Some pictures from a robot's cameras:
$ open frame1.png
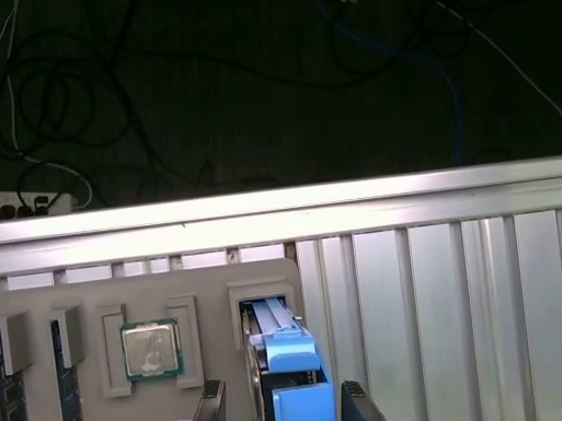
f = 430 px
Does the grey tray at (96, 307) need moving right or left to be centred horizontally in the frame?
right
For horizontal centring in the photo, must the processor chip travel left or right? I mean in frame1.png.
right
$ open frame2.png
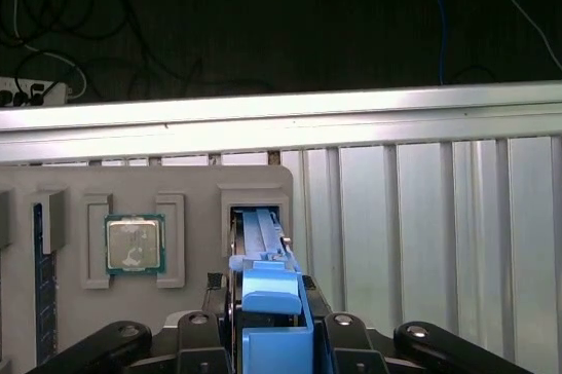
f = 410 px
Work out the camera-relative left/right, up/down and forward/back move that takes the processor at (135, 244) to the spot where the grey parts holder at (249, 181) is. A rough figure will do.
right 7 cm, up 4 cm and forward 1 cm
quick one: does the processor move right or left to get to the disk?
right
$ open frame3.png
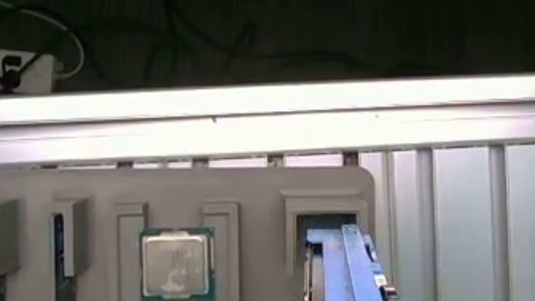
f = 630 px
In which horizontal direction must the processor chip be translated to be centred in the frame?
right
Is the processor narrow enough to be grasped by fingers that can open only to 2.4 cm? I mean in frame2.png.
no
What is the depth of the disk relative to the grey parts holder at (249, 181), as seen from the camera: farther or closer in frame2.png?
closer
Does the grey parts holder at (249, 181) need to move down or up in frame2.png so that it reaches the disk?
down
